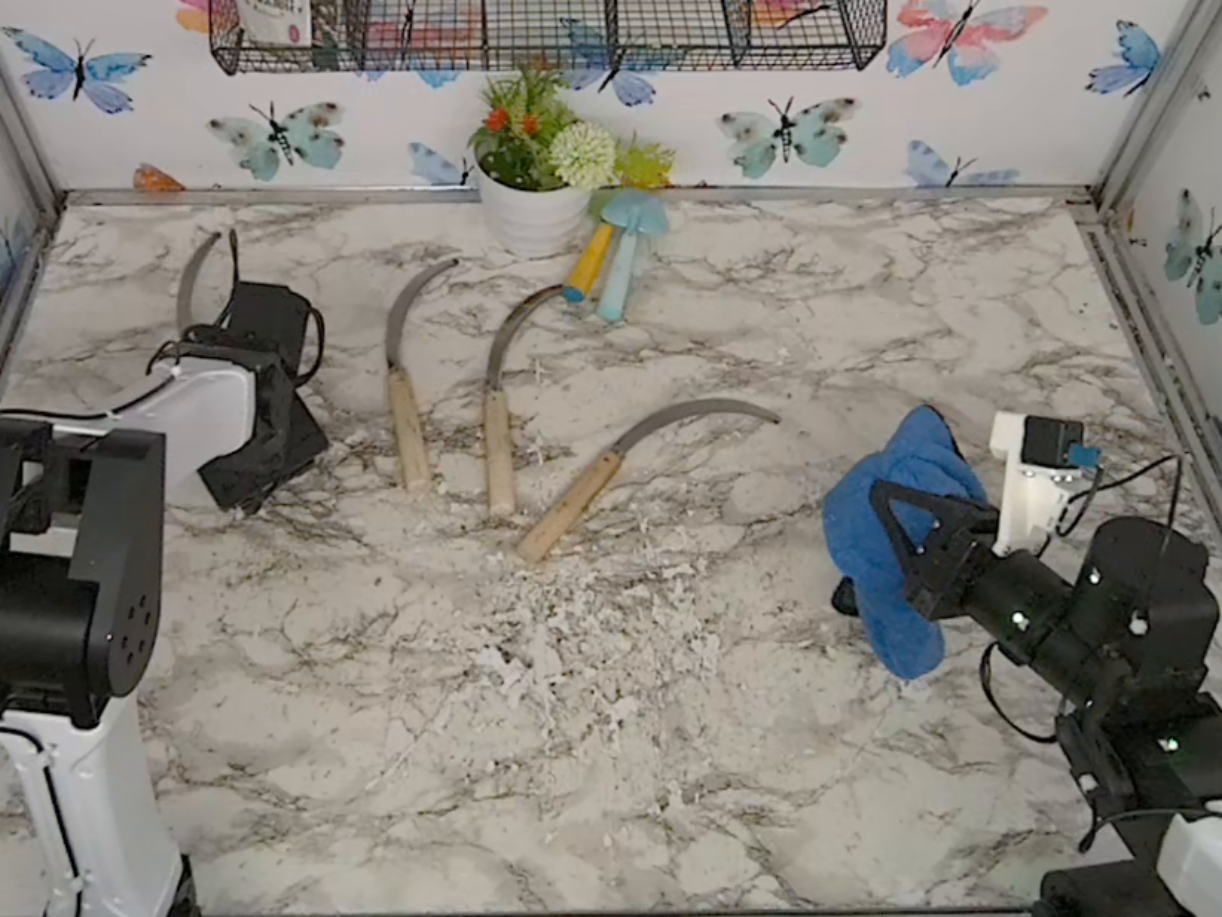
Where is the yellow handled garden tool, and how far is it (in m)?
(590, 259), 1.154 m
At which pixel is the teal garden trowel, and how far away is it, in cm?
(635, 210), 119.1 cm
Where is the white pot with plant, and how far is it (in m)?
(541, 170), 1.071 m
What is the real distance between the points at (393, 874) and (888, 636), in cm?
39.2
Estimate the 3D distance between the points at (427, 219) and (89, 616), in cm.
75.6
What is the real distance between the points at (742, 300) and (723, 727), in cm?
43.2
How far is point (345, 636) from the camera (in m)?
0.92
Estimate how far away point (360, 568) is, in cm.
95.6
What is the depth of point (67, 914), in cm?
62.4
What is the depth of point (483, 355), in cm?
109.4
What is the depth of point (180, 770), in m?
0.85
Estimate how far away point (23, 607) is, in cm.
52.0
